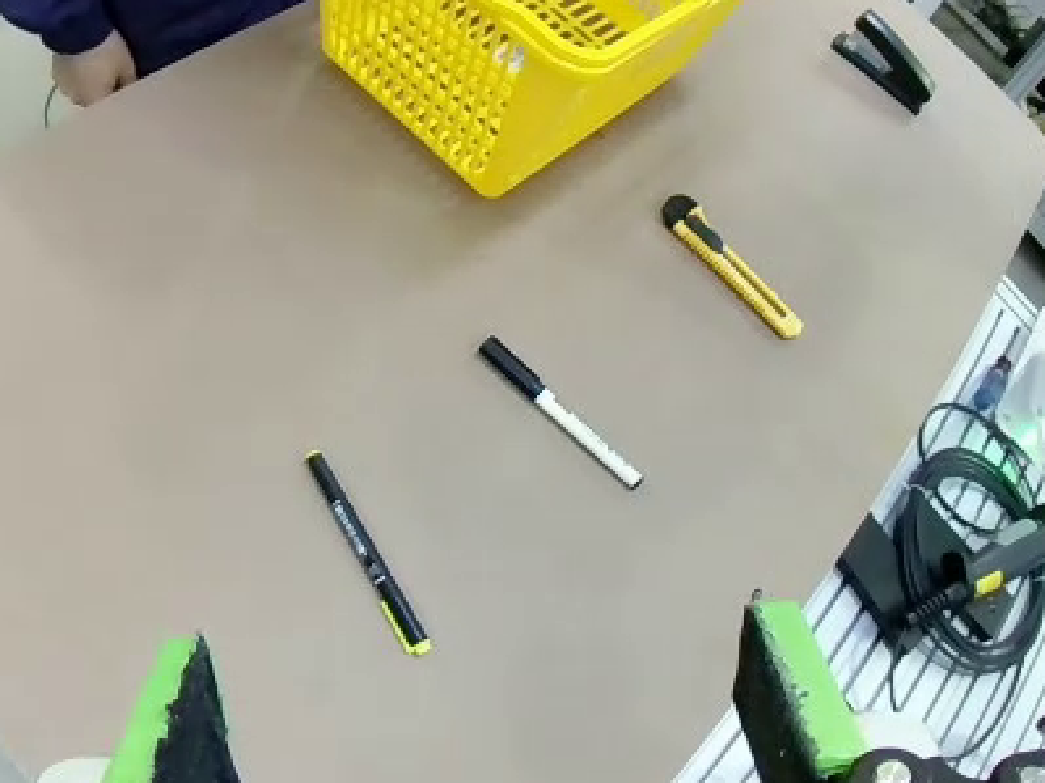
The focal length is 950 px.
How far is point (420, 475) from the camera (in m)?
0.573
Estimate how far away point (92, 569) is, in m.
0.499
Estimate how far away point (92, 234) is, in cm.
59.8
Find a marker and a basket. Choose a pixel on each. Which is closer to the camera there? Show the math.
Marker: at (498, 354), depth ~ 61.7 cm
Basket: at (491, 6), depth ~ 51.2 cm
Compare the depths: 51.2 < 61.7
Closer to the camera: basket
